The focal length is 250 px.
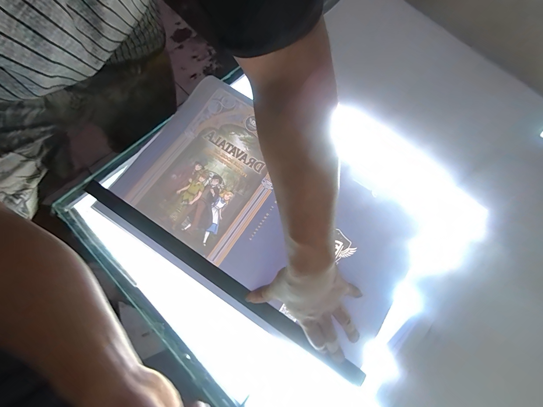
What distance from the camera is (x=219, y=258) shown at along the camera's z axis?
0.393m

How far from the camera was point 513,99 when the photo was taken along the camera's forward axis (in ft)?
1.683

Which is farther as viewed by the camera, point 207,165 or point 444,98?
point 444,98

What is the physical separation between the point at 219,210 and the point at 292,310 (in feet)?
0.636

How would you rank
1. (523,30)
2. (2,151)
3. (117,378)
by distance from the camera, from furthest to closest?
(523,30) > (2,151) > (117,378)

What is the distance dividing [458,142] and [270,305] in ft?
2.032

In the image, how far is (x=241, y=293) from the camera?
0.380 metres

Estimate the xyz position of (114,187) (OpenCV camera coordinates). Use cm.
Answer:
(-26.1, -2.7, 41.4)

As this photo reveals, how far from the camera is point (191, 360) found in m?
0.355

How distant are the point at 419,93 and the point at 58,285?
0.798m

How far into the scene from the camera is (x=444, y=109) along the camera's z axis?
2.031ft

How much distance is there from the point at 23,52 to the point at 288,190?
22.9 centimetres

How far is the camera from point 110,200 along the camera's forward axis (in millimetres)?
407

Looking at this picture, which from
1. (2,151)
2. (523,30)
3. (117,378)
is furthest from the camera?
(523,30)

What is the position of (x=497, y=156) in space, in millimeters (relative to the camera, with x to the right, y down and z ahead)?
(523, -108, 577)

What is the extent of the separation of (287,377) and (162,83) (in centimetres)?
63.5

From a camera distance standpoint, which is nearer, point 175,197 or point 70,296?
point 70,296

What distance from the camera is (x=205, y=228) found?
1.319 feet

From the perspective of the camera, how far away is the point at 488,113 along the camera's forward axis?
551mm

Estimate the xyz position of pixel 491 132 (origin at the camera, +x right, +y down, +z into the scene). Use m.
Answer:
(0.496, -0.159, 0.561)

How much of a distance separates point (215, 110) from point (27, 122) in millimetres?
276

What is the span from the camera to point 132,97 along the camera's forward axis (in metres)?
0.523
